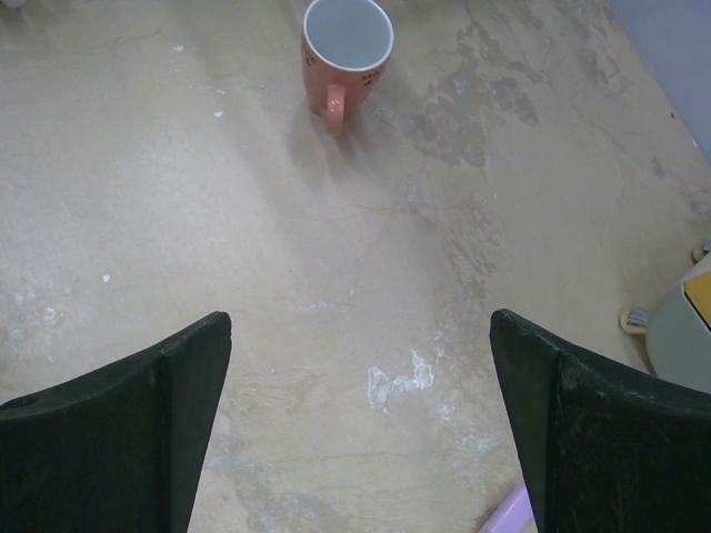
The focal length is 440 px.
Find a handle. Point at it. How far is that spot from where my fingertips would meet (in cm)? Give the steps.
Where the fingertips would meet: at (359, 318), depth ≈ 15.0 cm
Handle: at (337, 93), depth ≈ 32.4 cm
Ahead = object depth - fingertip depth = 32.4 - 15.0 = 17.4 cm
Right of the fingertips ≈ -1.8 cm
Down from the fingertips ≈ -14.9 cm
Distance = √(ahead² + right² + down²) = √(17.4² + (-1.8)² + (-14.9)²) = 23.0 cm
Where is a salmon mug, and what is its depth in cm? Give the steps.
Position in the image: (349, 36)
Edges: (302, 67), (384, 67)
Span in pixels = 384 - 302 = 82 px
True span ≈ 6.3 cm
Distance = focal length × true span / span in pixels = 440 × 6.3 / 82 = 33.8 cm
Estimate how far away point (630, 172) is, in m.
0.459
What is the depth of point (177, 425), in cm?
10.7
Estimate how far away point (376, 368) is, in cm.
35.6
